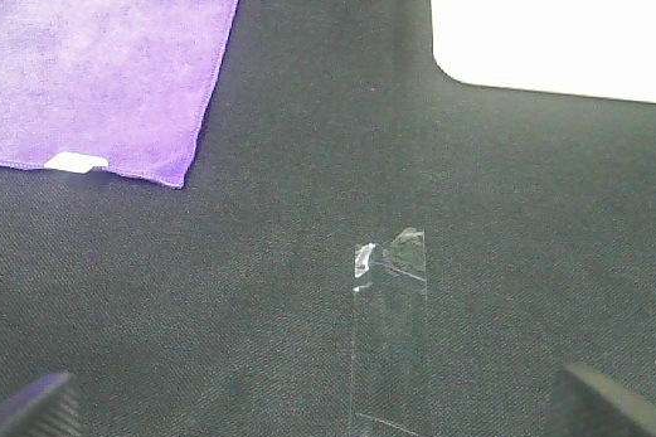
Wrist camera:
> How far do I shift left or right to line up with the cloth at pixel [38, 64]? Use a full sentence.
Centering the tool tip on the cloth at pixel [38, 64] calls for a sideways translation of 0.193 m left.
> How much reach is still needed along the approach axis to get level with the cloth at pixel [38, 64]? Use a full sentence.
Projected onto the approach axis, the distance from the fingertips to the cloth at pixel [38, 64] comes to 0.390 m.
